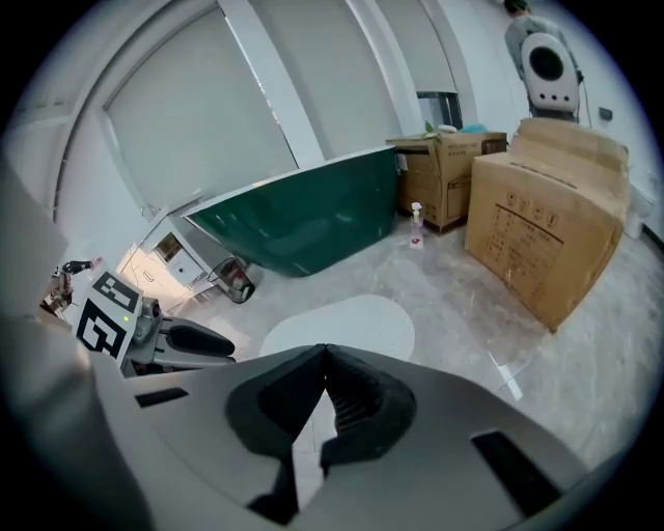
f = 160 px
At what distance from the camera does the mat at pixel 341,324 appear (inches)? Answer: 25.0 in
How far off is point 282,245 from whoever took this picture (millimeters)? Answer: 750 mm
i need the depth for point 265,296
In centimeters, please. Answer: 96.3 cm
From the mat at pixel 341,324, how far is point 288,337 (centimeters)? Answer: 25.5 cm
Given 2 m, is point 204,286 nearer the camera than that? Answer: yes
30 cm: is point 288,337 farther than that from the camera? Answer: yes
